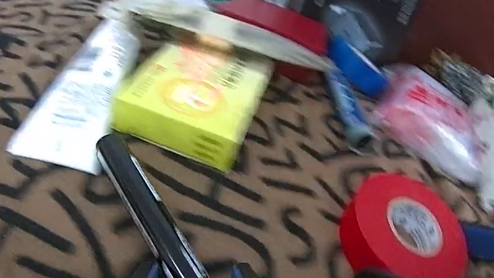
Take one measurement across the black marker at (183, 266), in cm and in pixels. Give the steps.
Real span: about 1.3 cm
Endpoints: (167, 277), (197, 258)
Apparent span = sqrt((197 - 167)^2 + (277 - 258)^2) = 36 px
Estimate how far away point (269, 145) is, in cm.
24.4
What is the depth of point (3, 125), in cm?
20.6
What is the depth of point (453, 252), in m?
0.186
